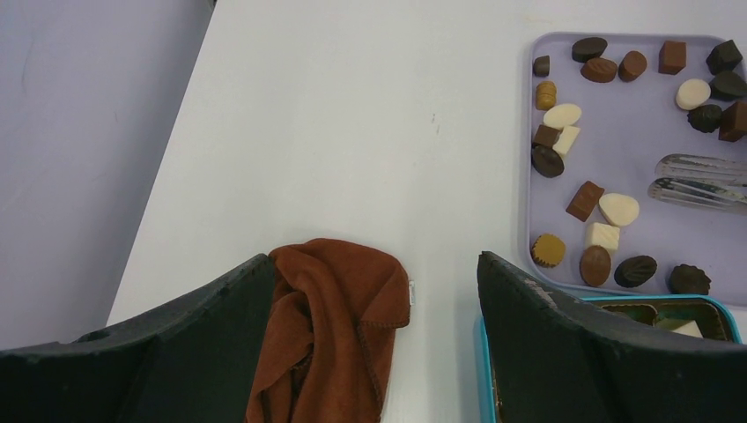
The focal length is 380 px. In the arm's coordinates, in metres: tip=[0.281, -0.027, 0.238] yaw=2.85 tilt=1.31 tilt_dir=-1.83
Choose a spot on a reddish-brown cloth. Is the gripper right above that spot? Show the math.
Reddish-brown cloth: pixel (341, 297)
Where the gripper would land: (406, 331)
Error right in the picture ~ -0.058 m
Error up in the picture ~ 0.029 m
Picture right, in the arm's axes = (cos(yaw), sin(yaw)) = (cos(2.85), sin(2.85)) = (-0.958, 0.287)
Picture up, in the arm's axes = (-sin(yaw), cos(yaw)) = (-0.287, -0.958)
Move = error right * picture right + error up * picture up = -0.058 * (-0.958, 0.287) + 0.029 * (-0.287, -0.958) = (0.047, -0.044) m
Target = tip + move = (0.281, -0.027) + (0.047, -0.044) = (0.328, -0.071) m
Length of the move = sqrt(0.047**2 + (-0.044)**2) = 0.064 m
Lined up (within 0.02 m)? 0.064 >= 0.02, so no
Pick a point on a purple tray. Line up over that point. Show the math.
Purple tray: pixel (633, 125)
Where the gripper would land: (406, 331)
Error right in the picture ~ 0.249 m
Error up in the picture ~ 0.202 m
Picture right, in the arm's axes = (cos(yaw), sin(yaw)) = (cos(2.85), sin(2.85)) = (-0.958, 0.287)
Picture up, in the arm's axes = (-sin(yaw), cos(yaw)) = (-0.287, -0.958)
Move = error right * picture right + error up * picture up = 0.249 * (-0.958, 0.287) + 0.202 * (-0.287, -0.958) = (-0.297, -0.122) m
Target = tip + move = (0.281, -0.027) + (-0.297, -0.122) = (-0.016, -0.149) m
Length of the move = sqrt((-0.297)**2 + (-0.122)**2) = 0.321 m
Lined up before the move (within 0.02 m)? 0.321 >= 0.02, so no
